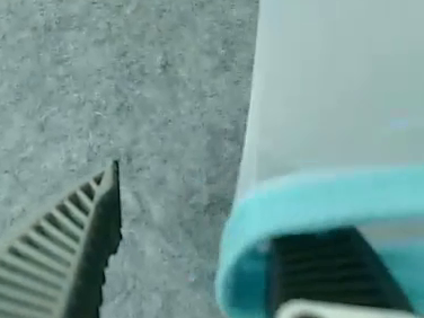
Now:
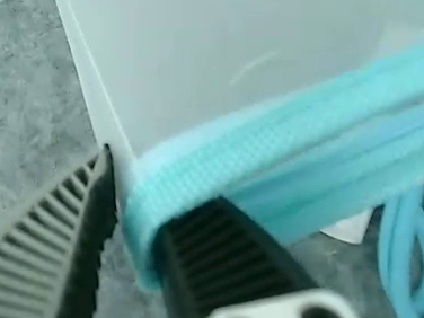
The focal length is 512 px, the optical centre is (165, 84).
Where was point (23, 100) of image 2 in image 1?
[180, 162]
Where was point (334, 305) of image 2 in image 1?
on the gripper
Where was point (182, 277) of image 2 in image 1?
on the gripper
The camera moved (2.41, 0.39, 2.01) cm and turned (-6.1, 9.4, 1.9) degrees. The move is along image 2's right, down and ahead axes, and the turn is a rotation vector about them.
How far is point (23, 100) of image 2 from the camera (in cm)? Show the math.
Match in image 1: (180, 162)
Lens distortion: small
Without the rotation = (180, 162) rotated by (6.1, -9.4, -1.9) degrees = (97, 108)
Shift in x = 97 - 23 = 74 px
Pixels from centre = 97 - 165 = -68 px
Depth = (focal length × move right - pixels from centre × move ahead) / shift = (512 × 2.41 - (-68) × 2.01) / 74 = (1233.92 - (-136.68)) / 74 = 1370.6 / 74 = 18.5 cm
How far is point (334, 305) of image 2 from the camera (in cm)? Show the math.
Match in image 1: it moves with the camera, so can't triangulate
Estimated depth ≈ 7.6 cm
